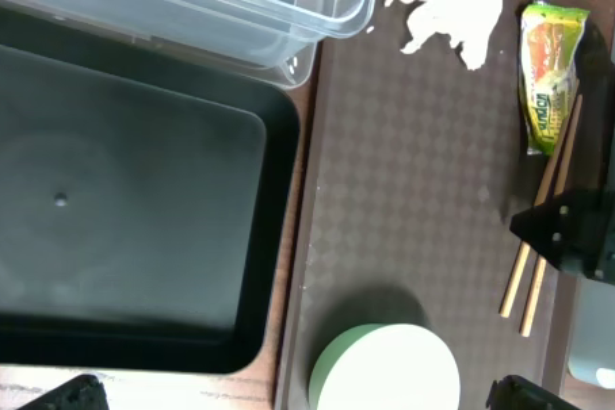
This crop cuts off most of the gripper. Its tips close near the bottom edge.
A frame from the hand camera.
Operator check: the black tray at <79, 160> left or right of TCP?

left

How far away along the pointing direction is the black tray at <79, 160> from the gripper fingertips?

approx. 19.7 cm

